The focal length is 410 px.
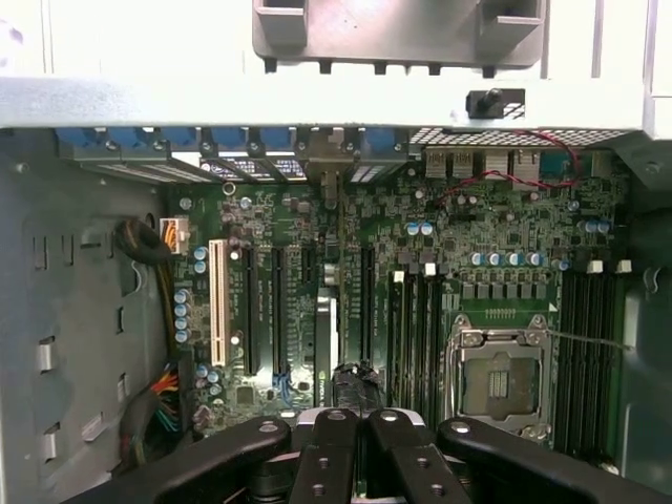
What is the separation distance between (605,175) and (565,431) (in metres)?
0.183

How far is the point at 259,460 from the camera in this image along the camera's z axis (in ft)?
0.303

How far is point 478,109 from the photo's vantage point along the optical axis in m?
0.136

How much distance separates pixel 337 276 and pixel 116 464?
158 mm

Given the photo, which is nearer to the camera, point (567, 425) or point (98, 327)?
point (98, 327)

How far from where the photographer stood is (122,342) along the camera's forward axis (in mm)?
233

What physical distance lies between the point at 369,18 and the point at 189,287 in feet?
0.748

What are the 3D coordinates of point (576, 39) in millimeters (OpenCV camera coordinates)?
(177, -159, 299)

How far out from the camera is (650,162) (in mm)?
221

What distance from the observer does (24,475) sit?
0.522ft

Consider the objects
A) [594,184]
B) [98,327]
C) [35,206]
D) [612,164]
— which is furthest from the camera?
[594,184]

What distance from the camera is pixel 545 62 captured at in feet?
0.984

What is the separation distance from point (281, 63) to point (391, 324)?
0.667 ft

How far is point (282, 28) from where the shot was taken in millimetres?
270

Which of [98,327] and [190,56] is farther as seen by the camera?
[190,56]

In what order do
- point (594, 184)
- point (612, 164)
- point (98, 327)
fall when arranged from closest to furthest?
point (98, 327) → point (612, 164) → point (594, 184)

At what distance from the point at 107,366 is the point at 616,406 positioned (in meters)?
0.341

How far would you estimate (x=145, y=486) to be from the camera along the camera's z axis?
0.077 metres

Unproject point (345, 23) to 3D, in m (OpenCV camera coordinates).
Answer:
(0.008, -0.165, 0.291)

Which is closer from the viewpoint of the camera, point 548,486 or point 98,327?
point 548,486

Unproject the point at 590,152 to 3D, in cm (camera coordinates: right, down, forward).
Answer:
(16.3, -6.6, 26.1)

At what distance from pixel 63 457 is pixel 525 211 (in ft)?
0.987

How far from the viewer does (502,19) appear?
255 millimetres
